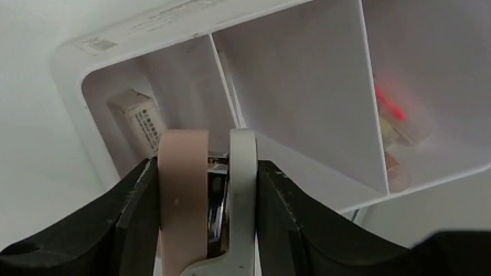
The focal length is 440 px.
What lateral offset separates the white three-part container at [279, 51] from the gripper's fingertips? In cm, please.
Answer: 3.5 centimeters to the right, more or less.
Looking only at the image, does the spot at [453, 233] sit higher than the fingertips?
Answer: No.
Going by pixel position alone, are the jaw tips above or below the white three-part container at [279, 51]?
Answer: In the image, the jaw tips are below the white three-part container at [279, 51].
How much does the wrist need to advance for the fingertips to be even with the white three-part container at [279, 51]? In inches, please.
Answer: 3.1 inches more.
